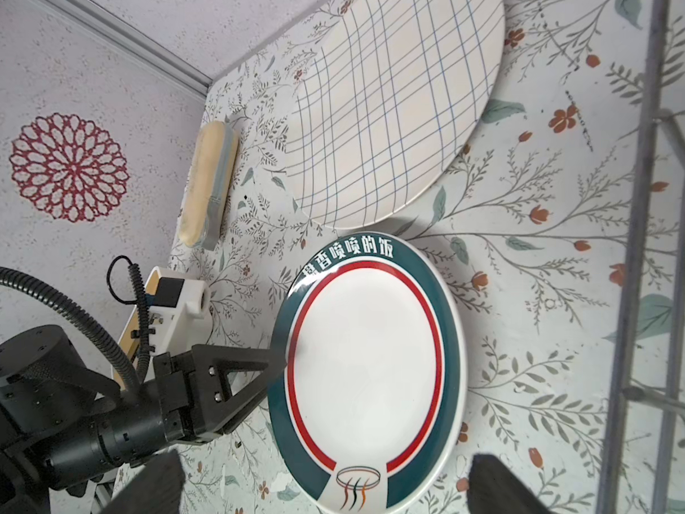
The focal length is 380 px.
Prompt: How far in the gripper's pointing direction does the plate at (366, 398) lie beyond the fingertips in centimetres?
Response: 16.7

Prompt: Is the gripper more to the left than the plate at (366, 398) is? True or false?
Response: true

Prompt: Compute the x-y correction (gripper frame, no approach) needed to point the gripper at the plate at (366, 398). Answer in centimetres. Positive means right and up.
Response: [3.0, -14.0]

